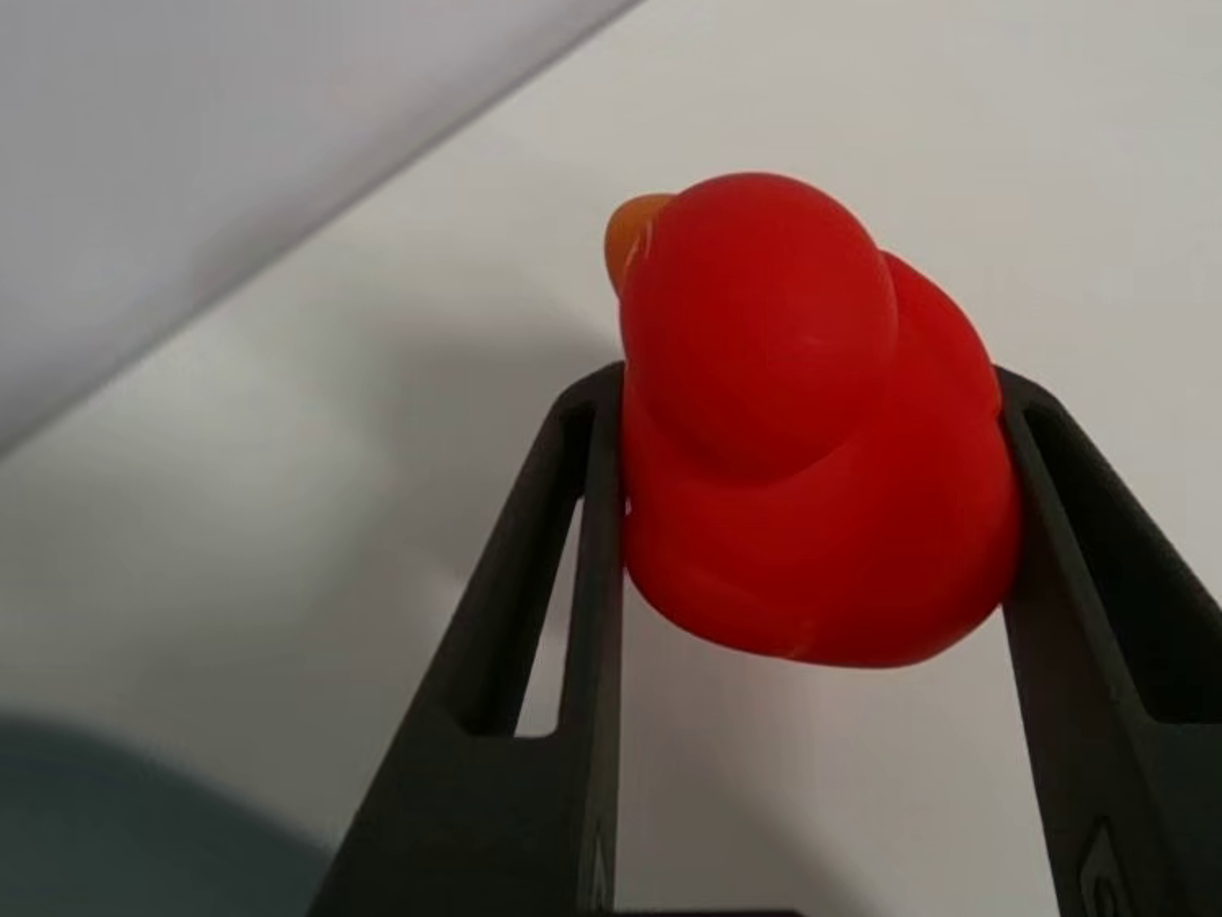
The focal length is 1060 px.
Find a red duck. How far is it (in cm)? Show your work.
Pixel: (814, 469)
Opposite edges: (807, 185), (827, 666)
Size in the image = sqrt((827 - 807)^2 + (666 - 185)^2) = 481 px
Actual size: about 4.5 cm
Distance from the camera = focal length * actual size / size in the image = 1060 * 4.5 / 481 = 9.9 cm
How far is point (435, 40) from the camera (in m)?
0.184
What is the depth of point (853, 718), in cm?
15.0
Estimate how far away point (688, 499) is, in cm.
9.9
